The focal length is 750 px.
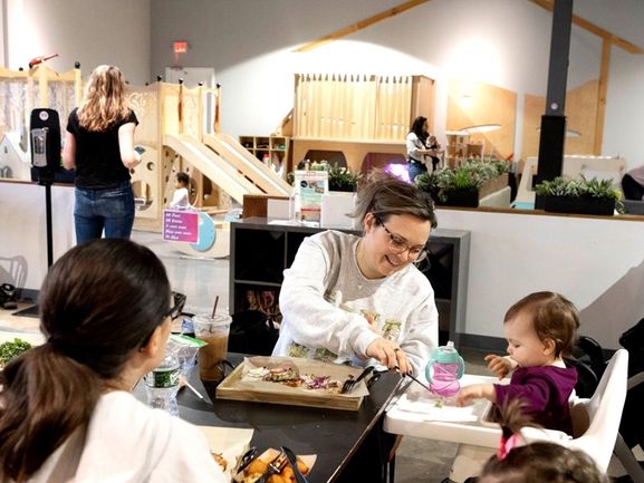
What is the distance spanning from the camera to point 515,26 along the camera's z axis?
1107 centimetres

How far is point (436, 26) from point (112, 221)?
8054 millimetres

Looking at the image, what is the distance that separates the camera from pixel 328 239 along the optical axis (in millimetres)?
2351

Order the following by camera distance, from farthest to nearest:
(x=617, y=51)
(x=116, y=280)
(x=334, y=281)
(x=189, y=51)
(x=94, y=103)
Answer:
(x=189, y=51) → (x=617, y=51) → (x=94, y=103) → (x=334, y=281) → (x=116, y=280)

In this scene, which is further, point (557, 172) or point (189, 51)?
point (189, 51)

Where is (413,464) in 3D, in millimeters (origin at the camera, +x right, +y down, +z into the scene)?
(399, 973, 3249)

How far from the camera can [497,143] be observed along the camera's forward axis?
37.4 feet

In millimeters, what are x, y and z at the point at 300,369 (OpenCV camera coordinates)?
(-55, 332, 1935)

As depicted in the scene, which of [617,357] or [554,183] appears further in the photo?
[554,183]

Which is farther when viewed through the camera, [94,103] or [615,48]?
[615,48]

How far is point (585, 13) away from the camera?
10.8m

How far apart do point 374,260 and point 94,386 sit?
1321 mm

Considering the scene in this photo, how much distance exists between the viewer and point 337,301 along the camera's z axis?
7.42 feet

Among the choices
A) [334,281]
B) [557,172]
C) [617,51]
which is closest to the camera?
[334,281]

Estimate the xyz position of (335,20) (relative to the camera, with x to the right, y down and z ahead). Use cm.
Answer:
(21, -353, 1191)

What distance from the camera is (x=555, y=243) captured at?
4786mm

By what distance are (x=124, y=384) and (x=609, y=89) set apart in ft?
35.9

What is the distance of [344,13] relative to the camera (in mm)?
11871

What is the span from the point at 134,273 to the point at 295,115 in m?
10.8

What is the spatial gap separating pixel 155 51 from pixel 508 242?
9.65 m

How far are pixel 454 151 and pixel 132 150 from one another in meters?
7.61

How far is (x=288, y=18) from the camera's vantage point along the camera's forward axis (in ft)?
39.8

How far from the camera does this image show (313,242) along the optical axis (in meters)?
2.32
